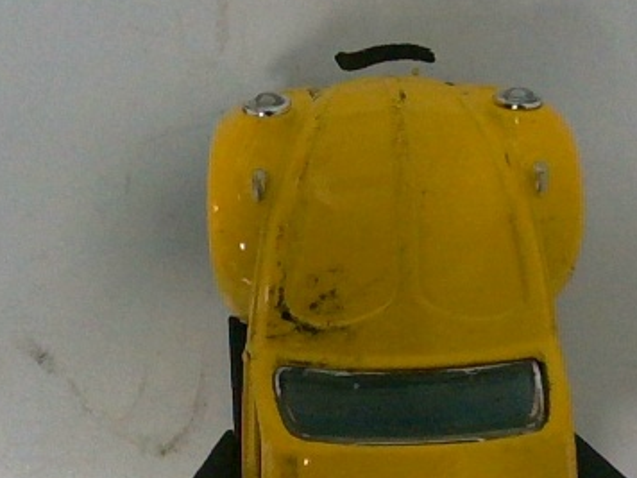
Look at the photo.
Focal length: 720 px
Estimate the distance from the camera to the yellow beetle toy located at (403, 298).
8.0 cm

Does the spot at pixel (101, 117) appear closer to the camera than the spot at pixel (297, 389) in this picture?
No

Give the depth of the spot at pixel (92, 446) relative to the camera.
10.6 cm

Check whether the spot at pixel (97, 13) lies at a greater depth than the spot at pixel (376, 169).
Yes

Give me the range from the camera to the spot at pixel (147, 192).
10.4 cm

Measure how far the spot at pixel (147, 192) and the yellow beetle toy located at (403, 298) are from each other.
4.4 cm

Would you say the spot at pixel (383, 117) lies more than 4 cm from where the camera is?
Yes

